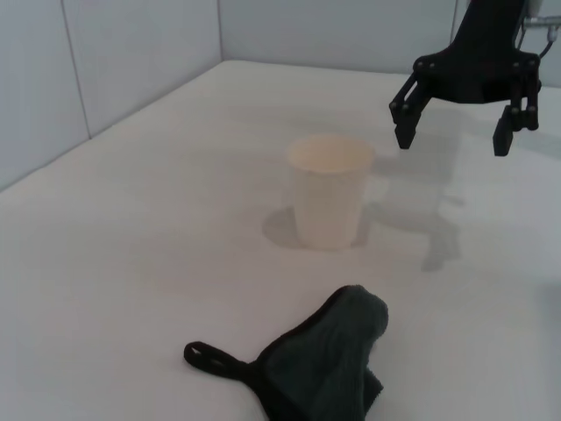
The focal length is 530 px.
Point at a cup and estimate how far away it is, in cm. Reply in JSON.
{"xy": [332, 188], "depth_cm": 41.3}
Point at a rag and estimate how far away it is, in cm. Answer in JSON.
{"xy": [324, 369], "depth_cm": 32.4}
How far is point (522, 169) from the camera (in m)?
0.577
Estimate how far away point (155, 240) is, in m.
0.466
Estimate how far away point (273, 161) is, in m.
0.597
